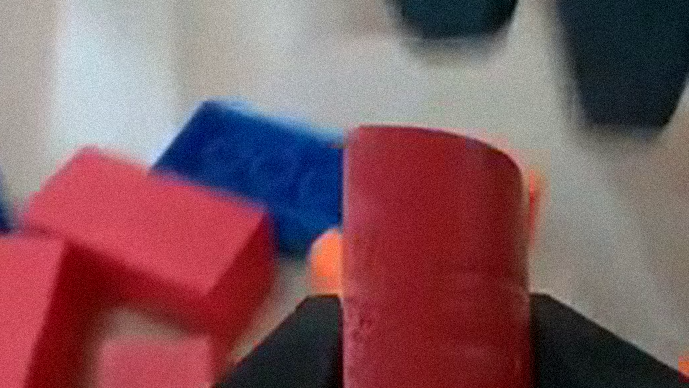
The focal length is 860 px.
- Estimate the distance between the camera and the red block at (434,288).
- 8.2 cm
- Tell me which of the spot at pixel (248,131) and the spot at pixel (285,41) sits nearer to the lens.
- the spot at pixel (248,131)
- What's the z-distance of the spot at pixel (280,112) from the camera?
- 29.7 cm
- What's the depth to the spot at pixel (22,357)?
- 20.0 cm
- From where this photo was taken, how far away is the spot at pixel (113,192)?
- 23.3 cm
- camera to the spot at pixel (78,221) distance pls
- 22.6 cm
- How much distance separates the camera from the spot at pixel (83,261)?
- 22.7 cm
